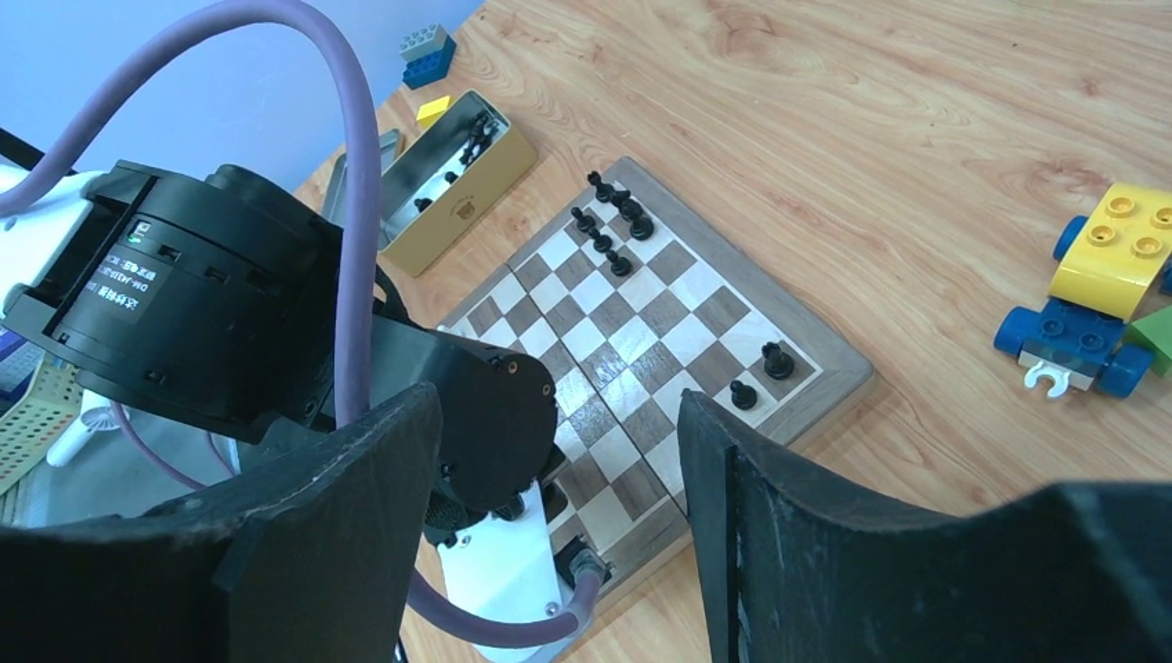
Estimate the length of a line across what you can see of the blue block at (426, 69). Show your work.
Actual size ≈ 7.8 cm
Edge pixels: (407, 83), (453, 51)
Size in pixels = sqrt((453 - 407)^2 + (83 - 51)^2) = 56 px
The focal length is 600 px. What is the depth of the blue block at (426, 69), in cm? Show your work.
Distance = focal length * actual size / size in pixels = 600 * 7.8 / 56 = 83.6 cm
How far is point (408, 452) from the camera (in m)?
0.123
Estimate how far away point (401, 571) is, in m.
0.118
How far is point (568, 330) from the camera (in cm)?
46.9
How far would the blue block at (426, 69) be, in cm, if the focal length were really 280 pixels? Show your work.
Distance = focal length * actual size / size in pixels = 280 * 7.8 / 56 = 39.0 cm
